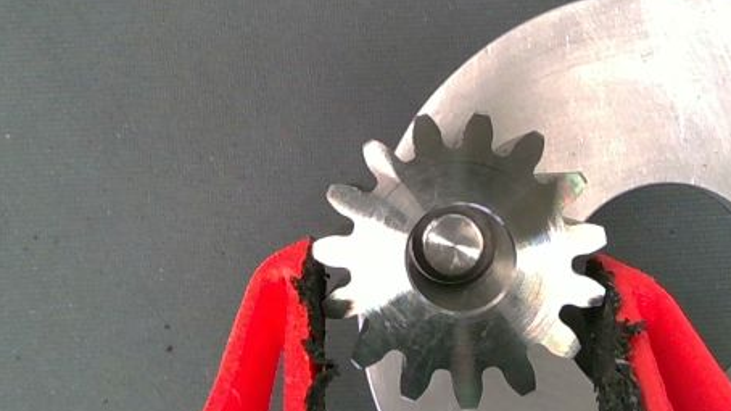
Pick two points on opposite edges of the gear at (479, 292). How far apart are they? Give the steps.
Real span ~ 3.6 cm
Endpoints: (411, 159), (530, 391)
Span in pixels = sqrt((530 - 411)**2 + (391 - 159)**2) = 261 px
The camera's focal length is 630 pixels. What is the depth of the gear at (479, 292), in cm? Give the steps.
Depth = focal length * real span / span in pixels = 630 * 3.6 / 261 = 8.7 cm
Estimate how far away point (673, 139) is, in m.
0.135
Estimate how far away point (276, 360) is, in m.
0.079
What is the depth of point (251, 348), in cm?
7.6
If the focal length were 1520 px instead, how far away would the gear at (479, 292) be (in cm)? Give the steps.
Depth = focal length * real span / span in pixels = 1520 * 3.6 / 261 = 21.0 cm
